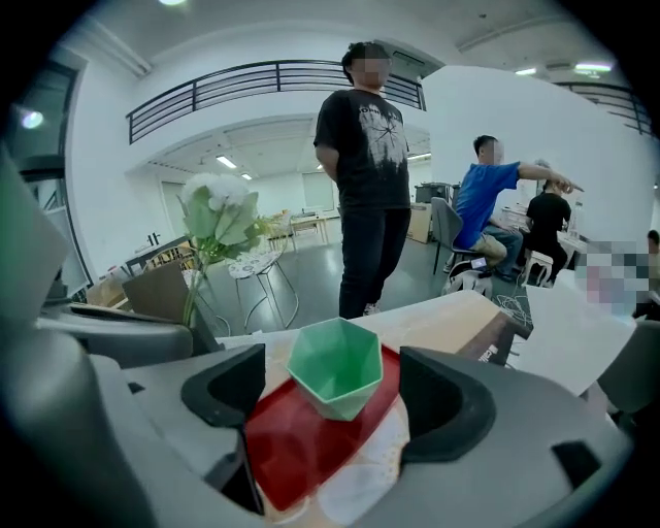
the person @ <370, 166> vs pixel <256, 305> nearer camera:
The person @ <370, 166>
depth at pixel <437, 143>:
2.25 m
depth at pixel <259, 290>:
1.70 m
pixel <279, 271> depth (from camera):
2.07 m
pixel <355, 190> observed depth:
0.59 m
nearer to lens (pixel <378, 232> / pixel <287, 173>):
Pixel <378, 232>
